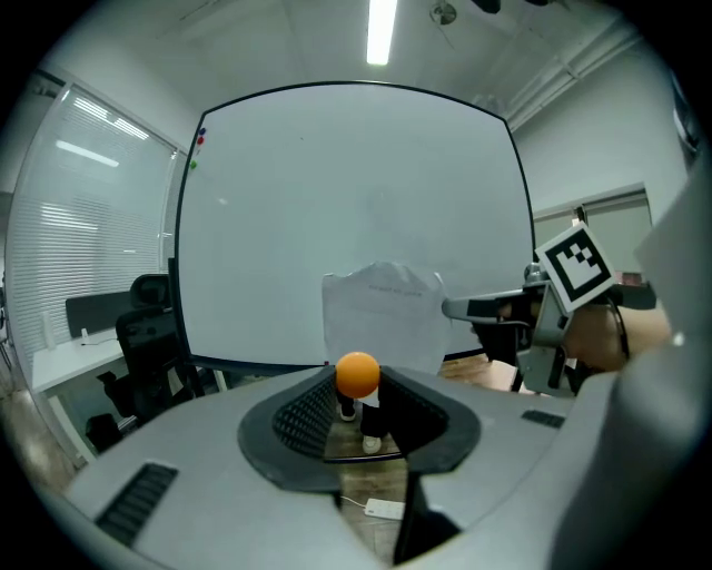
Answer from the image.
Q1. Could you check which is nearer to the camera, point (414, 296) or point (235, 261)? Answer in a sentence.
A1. Between point (235, 261) and point (414, 296), the nearer to the camera turns out to be point (414, 296).

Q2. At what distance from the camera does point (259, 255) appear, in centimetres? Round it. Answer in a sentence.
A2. Measured from the camera, point (259, 255) is 39 centimetres away.

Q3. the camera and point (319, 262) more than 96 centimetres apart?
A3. no

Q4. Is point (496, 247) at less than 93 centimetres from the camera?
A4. yes

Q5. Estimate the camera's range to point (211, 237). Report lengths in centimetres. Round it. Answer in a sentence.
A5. Point (211, 237) is at a depth of 37 centimetres.

